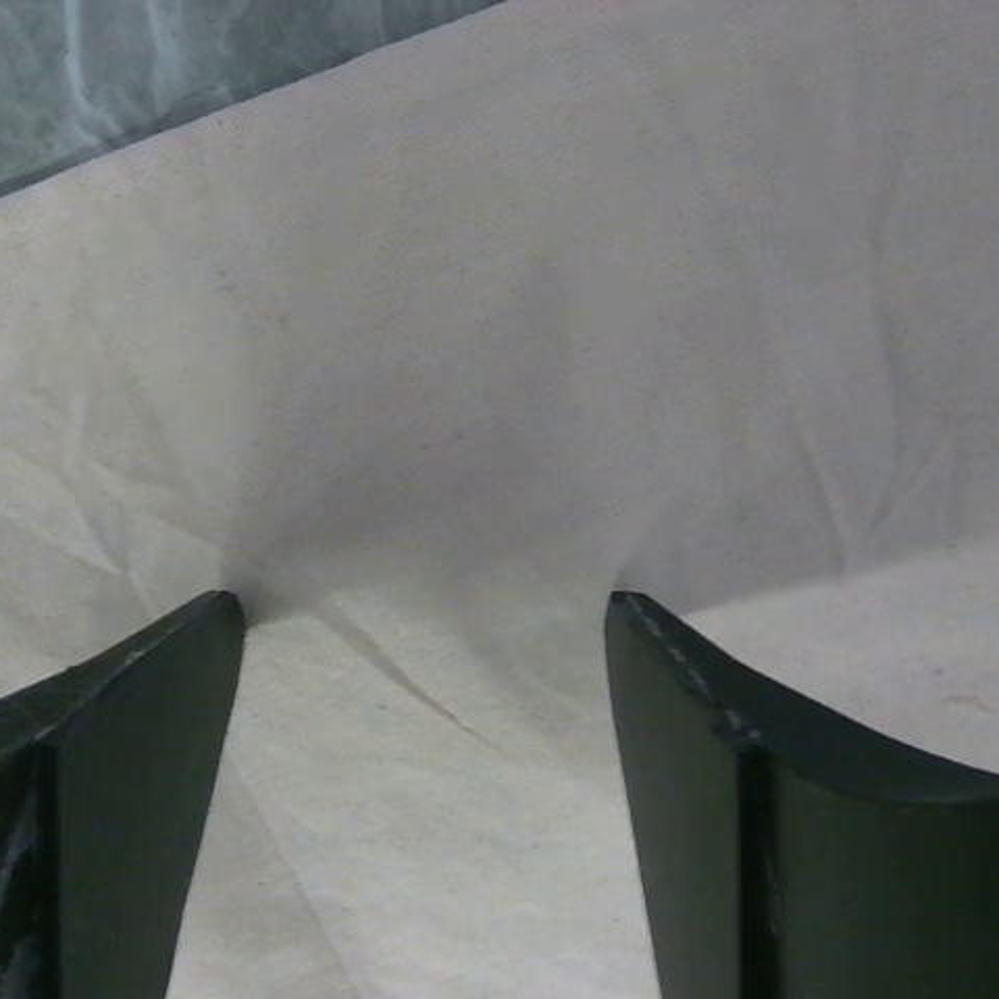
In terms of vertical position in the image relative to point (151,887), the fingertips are further up.
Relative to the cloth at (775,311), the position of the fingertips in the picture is lower.
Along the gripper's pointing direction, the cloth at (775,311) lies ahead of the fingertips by 1.1 inches.
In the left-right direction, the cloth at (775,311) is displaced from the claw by 2.1 inches to the right.
